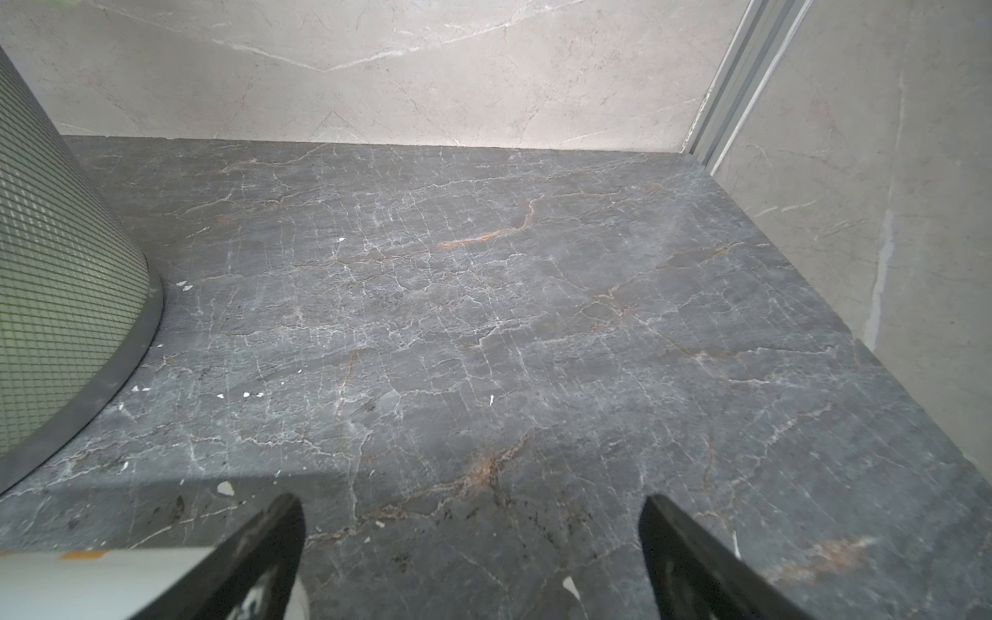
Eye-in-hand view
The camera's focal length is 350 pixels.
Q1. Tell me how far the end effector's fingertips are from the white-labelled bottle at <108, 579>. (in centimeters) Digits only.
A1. 10.2

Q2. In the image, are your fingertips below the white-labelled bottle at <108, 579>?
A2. no

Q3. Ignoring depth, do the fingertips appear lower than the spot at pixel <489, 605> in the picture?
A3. no

